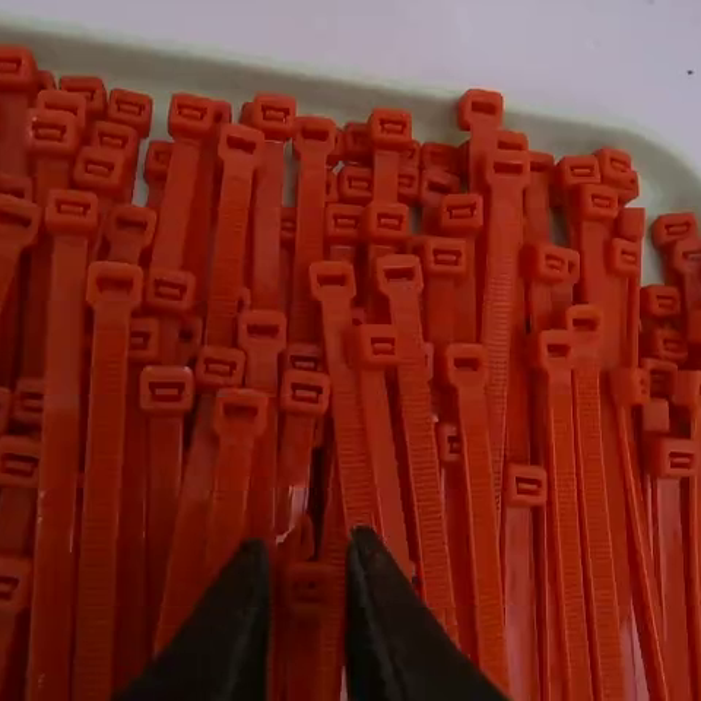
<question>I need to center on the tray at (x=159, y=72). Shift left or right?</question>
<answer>Looks like left.</answer>
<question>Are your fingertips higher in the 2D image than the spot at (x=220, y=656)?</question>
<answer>Yes.</answer>
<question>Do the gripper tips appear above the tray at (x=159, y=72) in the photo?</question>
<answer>No.</answer>
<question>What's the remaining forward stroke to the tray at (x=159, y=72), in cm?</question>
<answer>Estimated 6.8 cm.</answer>
